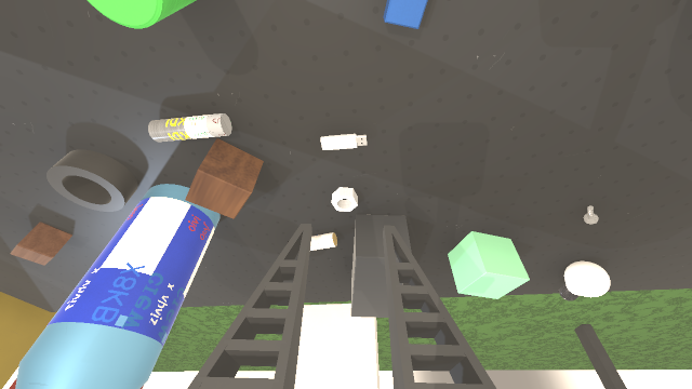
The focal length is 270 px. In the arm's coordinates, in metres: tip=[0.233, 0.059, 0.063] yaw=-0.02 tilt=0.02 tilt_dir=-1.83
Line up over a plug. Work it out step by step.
Plug: pixel (343, 142)
Where the gripper would land: (350, 124)
Offset right in the picture ≈ -0.004 m
Offset up in the picture ≈ -0.010 m
Picture right, in the arm's axes = (cos(yaw), sin(yaw)) = (cos(-0.02), sin(-0.02)) = (1.000, -0.020)
Picture up, in the arm's axes = (-sin(yaw), cos(yaw)) = (0.020, 1.000)
Move = offset right × picture right + offset up × picture up = -0.004 × (1.000, -0.020) + (-0.010) × (0.020, 1.000) = (-0.004, -0.010) m
Target = tip + move = (0.233, 0.059) + (-0.004, -0.010) = (0.229, 0.049) m
Distance to move = √((-0.004)² + (-0.010)²) = 0.011 m
Lined up to begin with (within 0.02 m)? 0.011 < 0.02, so yes
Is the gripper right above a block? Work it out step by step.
Block: pixel (225, 179)
Where the gripper would land: (350, 124)
Offset right in the picture ≈ -0.081 m
Offset up in the picture ≈ -0.023 m
Picture right, in the arm's axes = (cos(yaw), sin(yaw)) = (cos(-0.02), sin(-0.02)) = (1.000, -0.020)
Picture up, in the arm's axes = (-sin(yaw), cos(yaw)) = (0.020, 1.000)
Move = offset right × picture right + offset up × picture up = -0.081 × (1.000, -0.020) + (-0.023) × (0.020, 1.000) = (-0.081, -0.021) m
Target = tip + move = (0.233, 0.059) + (-0.081, -0.021) = (0.152, 0.038) m
Distance to move = √((-0.081)² + (-0.021)²) = 0.084 m
Lined up (within 0.02 m)? 0.084 ≥ 0.02, so no
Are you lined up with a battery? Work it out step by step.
Battery: pixel (190, 128)
Where the gripper would land: (350, 124)
Offset right in the picture ≈ -0.101 m
Offset up in the picture ≈ 0.003 m
Picture right, in the arm's axes = (cos(yaw), sin(yaw)) = (cos(-0.02), sin(-0.02)) = (1.000, -0.020)
Picture up, in the arm's axes = (-sin(yaw), cos(yaw)) = (0.020, 1.000)
Move = offset right × picture right + offset up × picture up = -0.101 × (1.000, -0.020) + 0.003 × (0.020, 1.000) = (-0.101, 0.005) m
Target = tip + move = (0.233, 0.059) + (-0.101, 0.005) = (0.132, 0.064) m
Distance to move = √((-0.101)² + 0.005²) = 0.101 m
Lined up (within 0.02 m)? 0.101 ≥ 0.02, so no
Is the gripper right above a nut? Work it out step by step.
Nut: pixel (344, 203)
Where the gripper would land: (350, 124)
Offset right in the picture ≈ -0.003 m
Offset up in the picture ≈ -0.076 m
Picture right, in the arm's axes = (cos(yaw), sin(yaw)) = (cos(-0.02), sin(-0.02)) = (1.000, -0.020)
Picture up, in the arm's axes = (-sin(yaw), cos(yaw)) = (0.020, 1.000)
Move = offset right × picture right + offset up × picture up = -0.003 × (1.000, -0.020) + (-0.076) × (0.020, 1.000) = (-0.005, -0.076) m
Target = tip + move = (0.233, 0.059) + (-0.005, -0.076) = (0.228, -0.017) m
Distance to move = √((-0.005)² + (-0.076)²) = 0.076 m
Lined up (within 0.02 m)? 0.076 ≥ 0.02, so no
